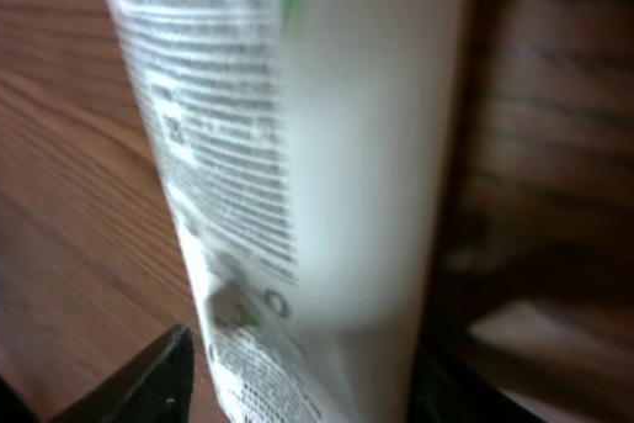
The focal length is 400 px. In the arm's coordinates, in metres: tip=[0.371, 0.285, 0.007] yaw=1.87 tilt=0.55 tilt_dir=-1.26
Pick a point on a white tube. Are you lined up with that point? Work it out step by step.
White tube: pixel (292, 70)
Where the gripper would land: (294, 346)
Error right in the picture ≈ 0.000 m
Error up in the picture ≈ 0.063 m
Picture right, in the arm's axes = (cos(yaw), sin(yaw)) = (cos(1.87), sin(1.87)) = (-0.295, 0.956)
Picture up, in the arm's axes = (-sin(yaw), cos(yaw)) = (-0.956, -0.295)
Move = error right * picture right + error up * picture up = 0.000 * (-0.295, 0.956) + 0.063 * (-0.956, -0.295) = (-0.060, -0.019) m
Goal = tip + move = (0.371, 0.285) + (-0.060, -0.019) = (0.311, 0.266) m
Distance to move = sqrt((-0.060)^2 + (-0.019)^2) = 0.063 m
Lined up (within 0.02 m)? 0.063 >= 0.02, so no
